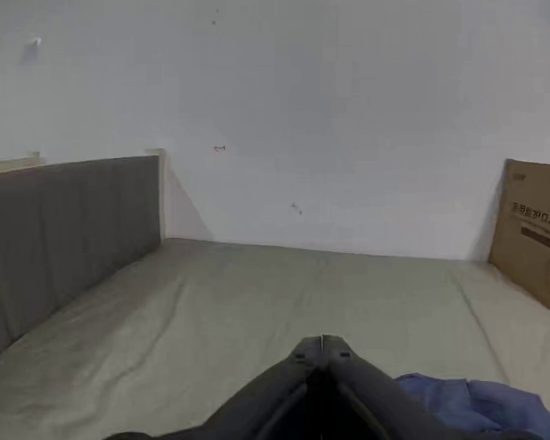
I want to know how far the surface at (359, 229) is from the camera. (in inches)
~44.7 inches.
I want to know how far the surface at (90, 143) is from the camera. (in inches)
~48.0 inches.
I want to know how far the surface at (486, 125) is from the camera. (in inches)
~37.4 inches.
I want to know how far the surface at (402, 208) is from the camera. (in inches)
~43.0 inches.
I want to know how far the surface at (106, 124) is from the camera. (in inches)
~46.7 inches.
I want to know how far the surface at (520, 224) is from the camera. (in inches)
~34.1 inches.
